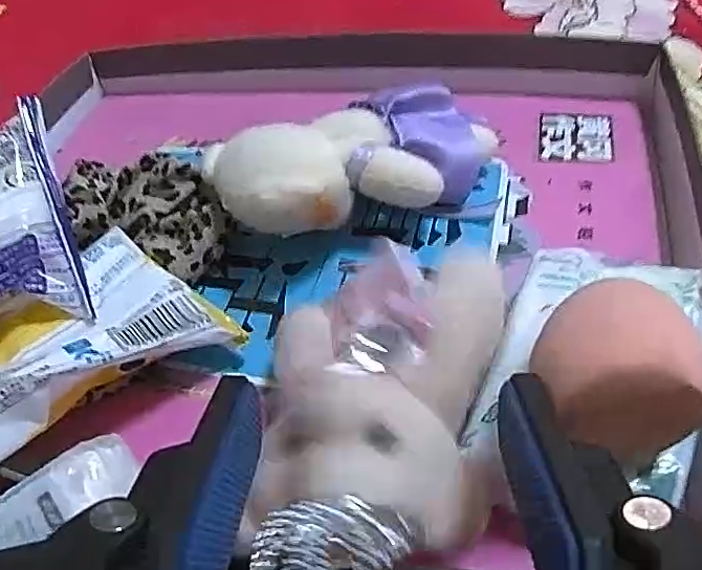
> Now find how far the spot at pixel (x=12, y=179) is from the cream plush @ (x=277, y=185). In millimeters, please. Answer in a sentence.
Measured in 3D, the distance from the cream plush @ (x=277, y=185) to the spot at pixel (x=12, y=179) is 88 millimeters.
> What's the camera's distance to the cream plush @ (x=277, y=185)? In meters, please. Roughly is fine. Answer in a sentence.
Relative to the camera, the cream plush @ (x=277, y=185) sits at a depth of 0.20 meters.
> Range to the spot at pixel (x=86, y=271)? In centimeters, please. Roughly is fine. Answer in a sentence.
The distance from the camera to the spot at pixel (x=86, y=271) is 20 centimeters.
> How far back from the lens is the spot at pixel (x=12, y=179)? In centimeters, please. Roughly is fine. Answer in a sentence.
Measured from the camera, the spot at pixel (x=12, y=179) is 18 centimeters away.
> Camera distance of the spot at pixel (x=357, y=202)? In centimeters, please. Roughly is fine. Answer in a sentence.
The range from the camera to the spot at pixel (x=357, y=202) is 25 centimeters.
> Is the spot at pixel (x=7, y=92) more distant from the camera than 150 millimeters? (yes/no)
yes
